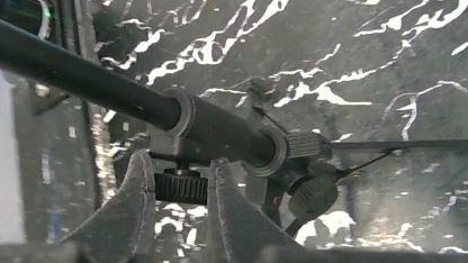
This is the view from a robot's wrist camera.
1. In a left-right mirrored copy of the photo, which side of the pole @ x=55, y=65 is the small knurled knob @ x=185, y=186 on, right or left?
left
2. Which way should a virtual pan shift the view, left or right, so that the pole @ x=55, y=65 drifts toward the centre?
left
